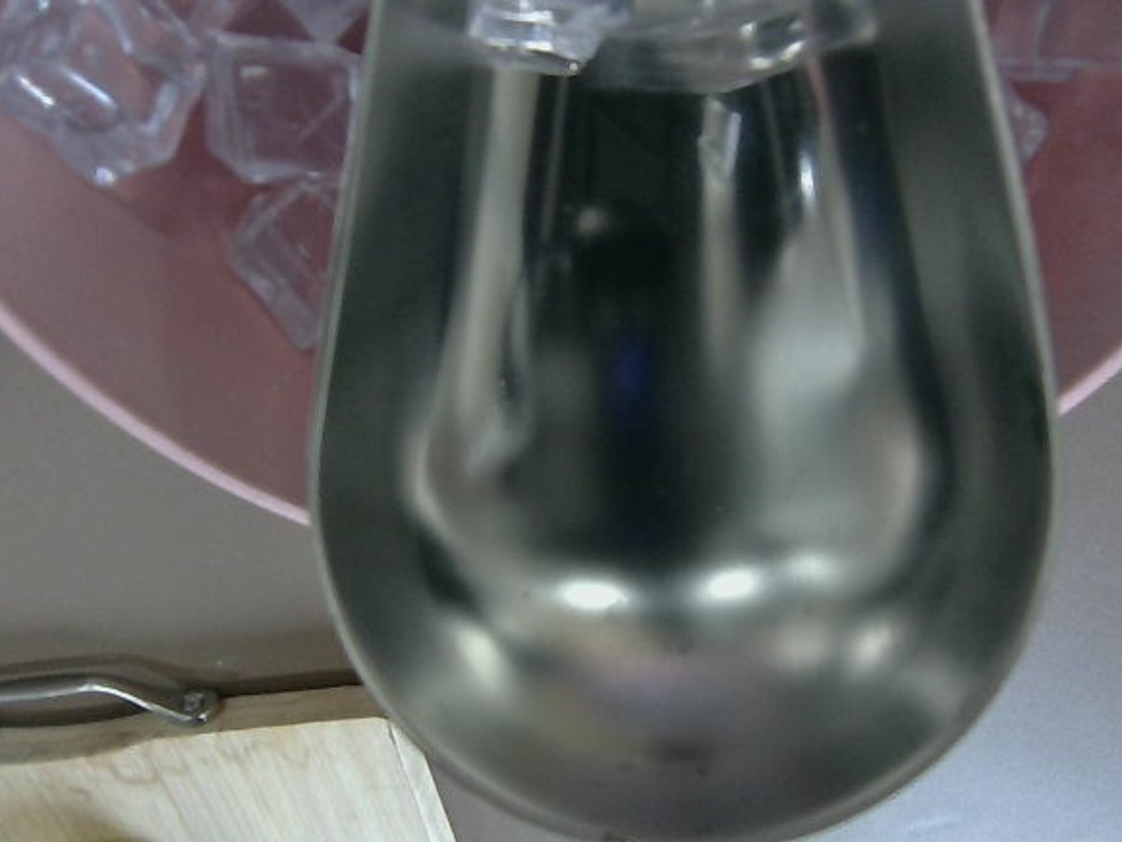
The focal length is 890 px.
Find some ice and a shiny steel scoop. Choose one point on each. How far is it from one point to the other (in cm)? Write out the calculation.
Ice: at (103, 76), depth ≈ 14.2 cm
Shiny steel scoop: at (566, 280), depth ≈ 14.8 cm
Gap in the image plane ≈ 8.1 cm
Depth gap = 14.8 − 14.2 = 0.6 cm
Total distance = √(gap in the image plane² + depth gap²) = √(8.1² + 0.6²) = 8.1 cm
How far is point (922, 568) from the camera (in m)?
0.133
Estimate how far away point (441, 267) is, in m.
0.141
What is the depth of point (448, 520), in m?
0.137
